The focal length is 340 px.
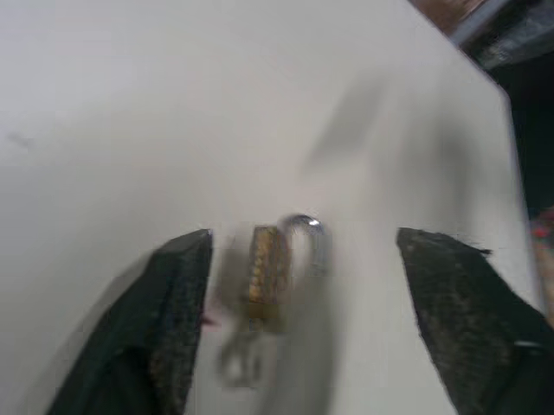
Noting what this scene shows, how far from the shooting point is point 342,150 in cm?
18.3

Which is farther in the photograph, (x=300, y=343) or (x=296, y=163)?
(x=296, y=163)

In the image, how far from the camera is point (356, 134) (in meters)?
0.198

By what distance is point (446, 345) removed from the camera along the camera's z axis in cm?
7.5

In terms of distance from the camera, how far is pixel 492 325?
6.2cm

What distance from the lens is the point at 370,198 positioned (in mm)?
174

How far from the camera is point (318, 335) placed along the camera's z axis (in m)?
0.118

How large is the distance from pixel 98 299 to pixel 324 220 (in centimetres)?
9.2

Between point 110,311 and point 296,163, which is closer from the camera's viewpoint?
point 110,311

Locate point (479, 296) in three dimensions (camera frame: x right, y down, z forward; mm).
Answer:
(40, 17, 66)

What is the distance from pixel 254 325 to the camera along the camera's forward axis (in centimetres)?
10.8

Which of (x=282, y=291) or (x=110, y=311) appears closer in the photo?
(x=110, y=311)

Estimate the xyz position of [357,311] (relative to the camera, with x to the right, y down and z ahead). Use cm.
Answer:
(3.1, 3.9, 13.1)

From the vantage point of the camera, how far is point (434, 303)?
8.0 cm

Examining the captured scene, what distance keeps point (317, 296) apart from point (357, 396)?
0.115ft

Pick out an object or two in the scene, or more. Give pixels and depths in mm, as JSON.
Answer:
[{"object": "brass padlock", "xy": [265, 275], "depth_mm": 108}, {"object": "key", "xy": [239, 367], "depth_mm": 99}]
